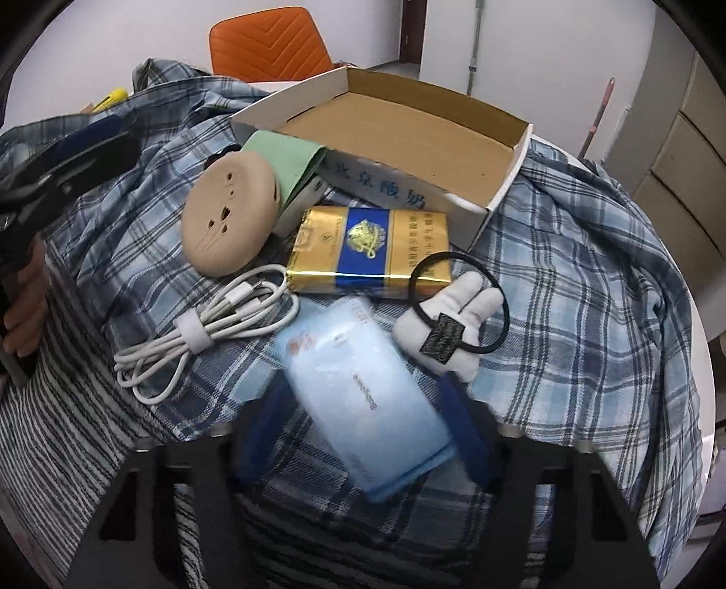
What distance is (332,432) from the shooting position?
3.85 inches

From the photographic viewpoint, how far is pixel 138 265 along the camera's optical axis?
16.4cm

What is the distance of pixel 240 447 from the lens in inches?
2.65

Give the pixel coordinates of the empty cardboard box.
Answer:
(499, 190)

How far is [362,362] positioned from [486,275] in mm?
85

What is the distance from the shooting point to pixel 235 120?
0.203 meters

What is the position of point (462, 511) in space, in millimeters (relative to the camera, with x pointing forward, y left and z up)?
(97, -47, -98)

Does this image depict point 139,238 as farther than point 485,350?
Yes

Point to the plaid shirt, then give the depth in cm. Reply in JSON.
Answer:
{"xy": [590, 281], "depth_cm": 15.9}

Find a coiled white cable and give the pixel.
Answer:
(204, 330)

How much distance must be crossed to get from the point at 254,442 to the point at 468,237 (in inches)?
6.19

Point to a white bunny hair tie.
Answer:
(445, 326)

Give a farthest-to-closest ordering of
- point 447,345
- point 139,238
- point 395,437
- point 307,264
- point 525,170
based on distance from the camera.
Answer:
point 525,170
point 139,238
point 307,264
point 447,345
point 395,437

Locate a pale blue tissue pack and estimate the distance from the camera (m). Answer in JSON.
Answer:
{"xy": [363, 385], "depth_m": 0.102}

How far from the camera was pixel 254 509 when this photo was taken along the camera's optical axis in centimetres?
9.3

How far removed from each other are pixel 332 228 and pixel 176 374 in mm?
120

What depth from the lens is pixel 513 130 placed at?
8.74 inches

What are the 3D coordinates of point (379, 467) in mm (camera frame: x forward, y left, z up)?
(93, -7, -63)

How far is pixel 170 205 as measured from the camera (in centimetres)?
19.8

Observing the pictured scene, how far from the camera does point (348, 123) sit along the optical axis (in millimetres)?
251

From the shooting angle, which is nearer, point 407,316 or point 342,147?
point 407,316

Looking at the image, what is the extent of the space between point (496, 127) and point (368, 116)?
14.2 cm
